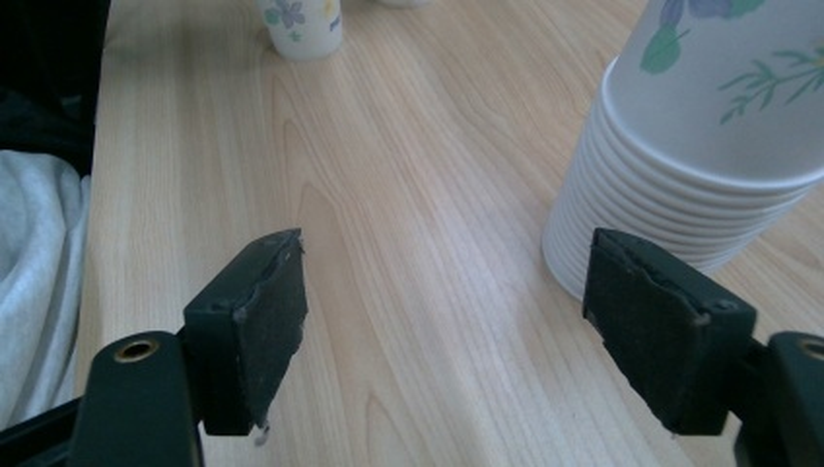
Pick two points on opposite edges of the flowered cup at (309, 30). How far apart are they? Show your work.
Actual span ≈ 5.1 cm
Edge pixels: (269, 30), (341, 30)
Span in the image = 341 - 269 = 72 px
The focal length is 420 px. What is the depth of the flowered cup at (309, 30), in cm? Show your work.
Distance from the camera = focal length · actual span / span in the image = 420 · 5.1 / 72 = 29.8 cm
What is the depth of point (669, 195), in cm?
13.0
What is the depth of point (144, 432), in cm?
5.0
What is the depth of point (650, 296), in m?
0.07
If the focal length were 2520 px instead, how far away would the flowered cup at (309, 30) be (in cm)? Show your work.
Distance from the camera = focal length · actual span / span in the image = 2520 · 5.1 / 72 = 178.5 cm
